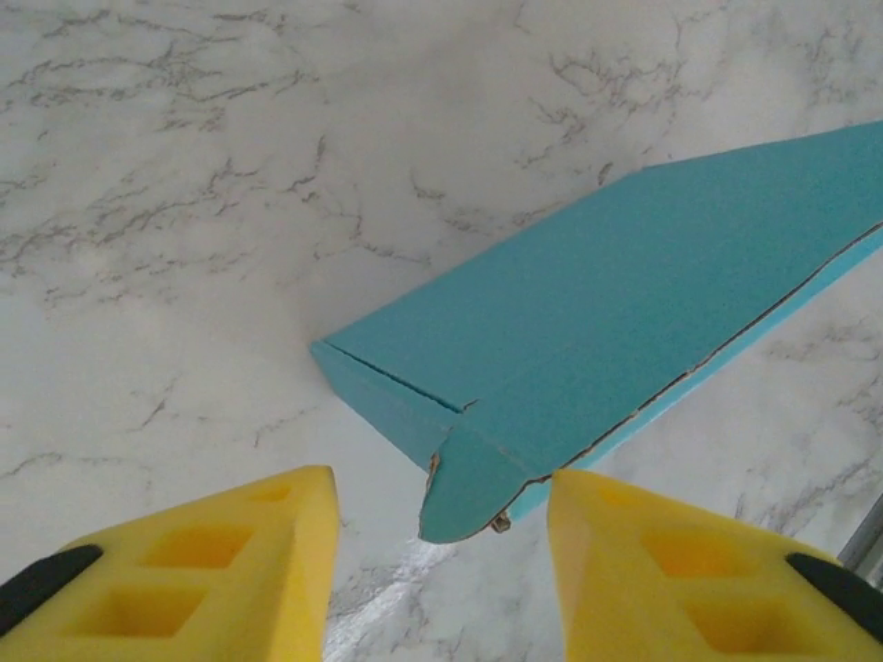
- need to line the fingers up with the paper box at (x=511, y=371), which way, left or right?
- Right
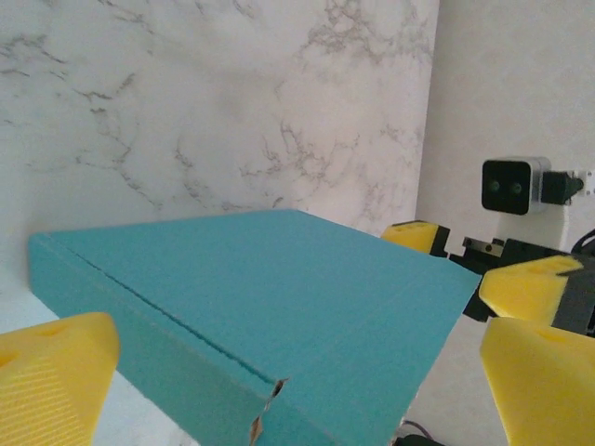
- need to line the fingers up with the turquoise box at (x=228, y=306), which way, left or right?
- Left
